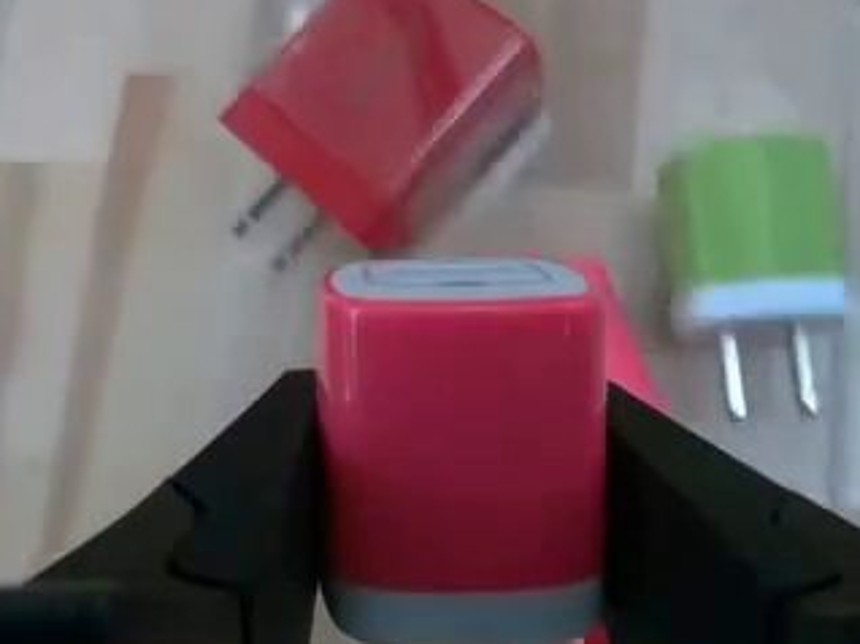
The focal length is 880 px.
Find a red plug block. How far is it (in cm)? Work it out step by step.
Pixel: (388, 101)
Opposite edges: (285, 42), (454, 201)
Size in the image = √((454 − 285)² + (201 − 42)²) = 232 px
Real size ≈ 5.1 cm
Distance = focal length × real size / size in the image = 880 × 5.1 / 232 = 19.3 cm
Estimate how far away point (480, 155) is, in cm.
19.7
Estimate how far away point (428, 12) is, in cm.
18.2
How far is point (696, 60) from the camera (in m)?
0.200
